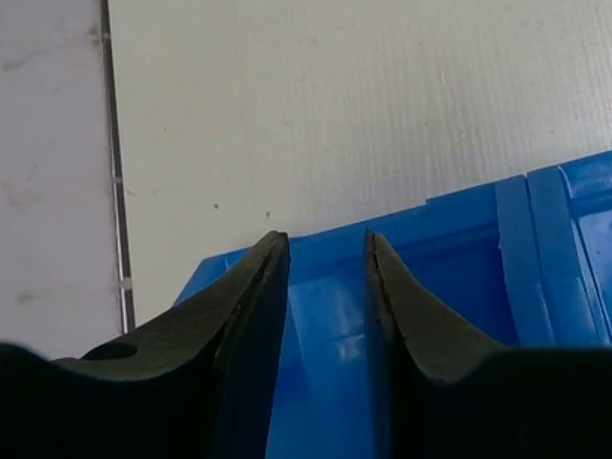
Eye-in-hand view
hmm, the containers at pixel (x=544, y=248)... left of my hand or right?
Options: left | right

right

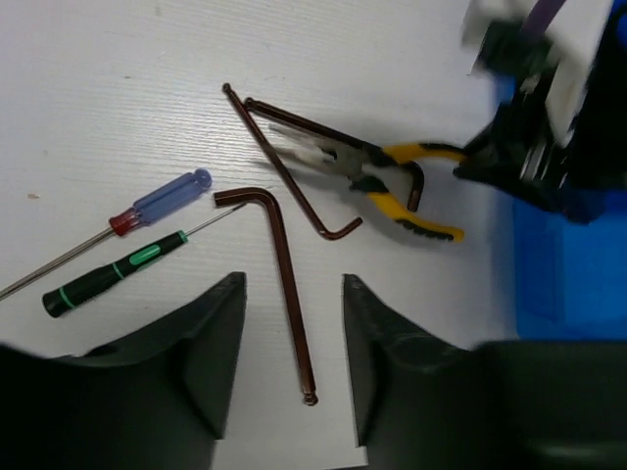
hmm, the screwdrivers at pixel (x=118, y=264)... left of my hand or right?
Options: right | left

left

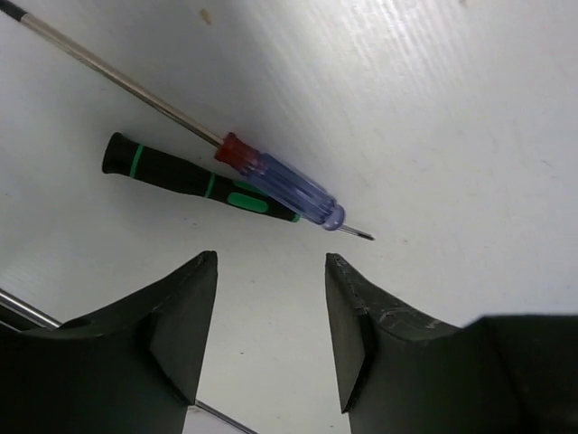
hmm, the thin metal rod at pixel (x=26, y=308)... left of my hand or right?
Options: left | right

left

